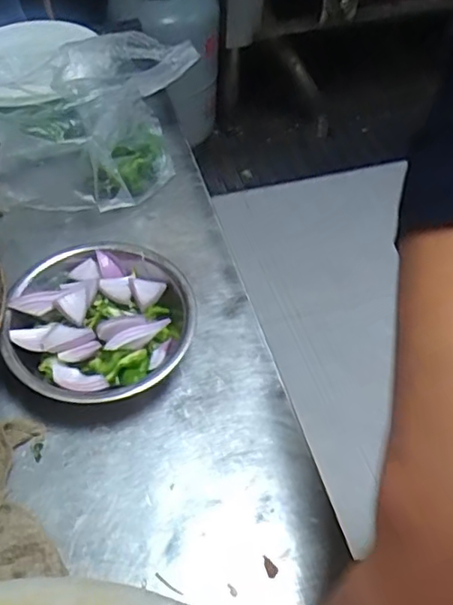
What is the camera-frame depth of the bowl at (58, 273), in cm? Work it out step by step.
Edges: (1, 327), (196, 327)
Physical span across the line of sight ≈ 17.6 cm
Apparent span = 196 − 1 = 195 px
Focal length ≈ 600 px
Distance = focal length × physical span ÷ apparent span = 600 × 17.6 ÷ 195 = 54.2 cm
